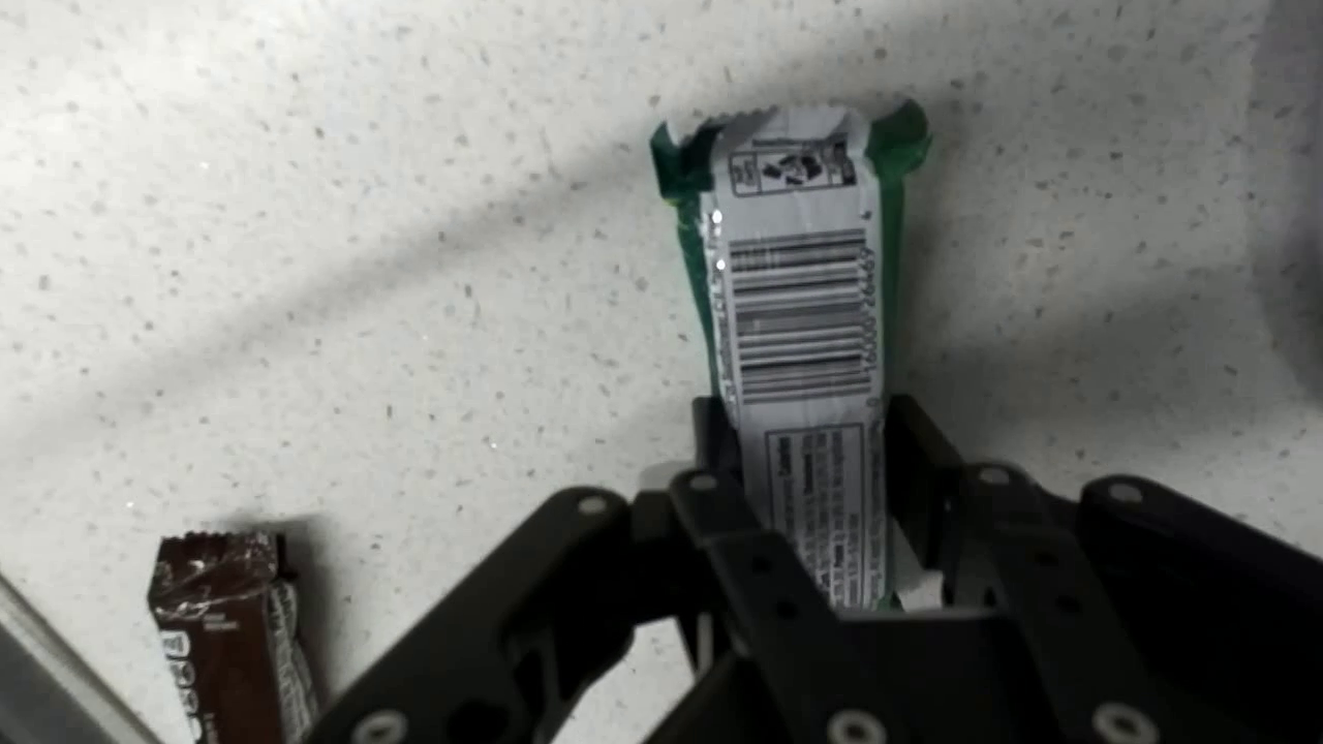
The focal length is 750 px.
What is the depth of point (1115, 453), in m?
0.20
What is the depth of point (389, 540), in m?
0.21
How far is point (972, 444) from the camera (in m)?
0.19
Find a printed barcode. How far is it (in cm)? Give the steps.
Pixel: (797, 287)
Edge pixels: (794, 235), (808, 398)
Apparent size = √((808 − 794)² + (398 − 235)²) = 164 px
Actual size ≈ 3.3 cm
Distance = focal length × actual size ÷ apparent size = 750 × 3.3 ÷ 164 = 15.1 cm
